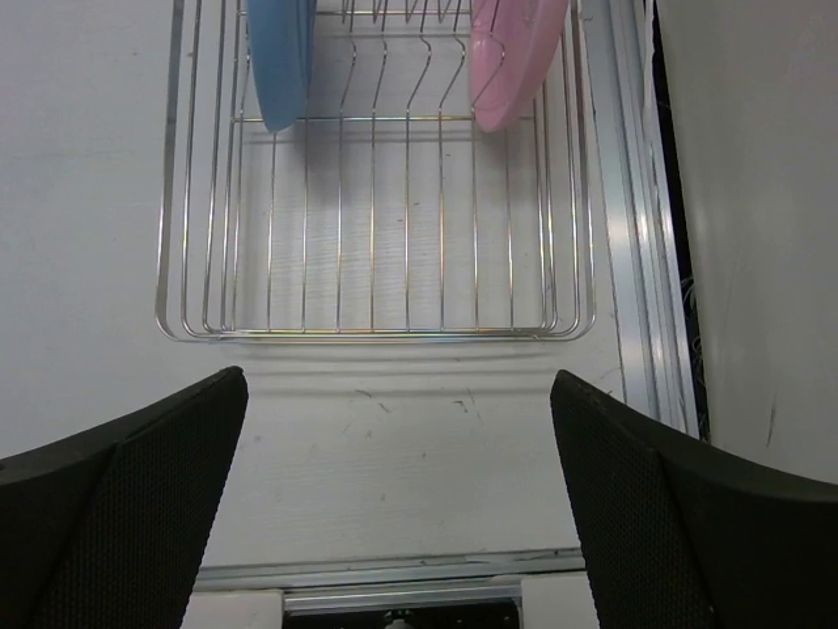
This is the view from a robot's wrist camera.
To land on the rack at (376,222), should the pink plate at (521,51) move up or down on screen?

down

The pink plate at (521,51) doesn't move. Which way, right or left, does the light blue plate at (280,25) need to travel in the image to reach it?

right

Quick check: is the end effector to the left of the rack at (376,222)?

no

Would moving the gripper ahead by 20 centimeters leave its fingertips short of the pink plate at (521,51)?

yes

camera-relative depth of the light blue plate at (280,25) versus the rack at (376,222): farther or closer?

closer

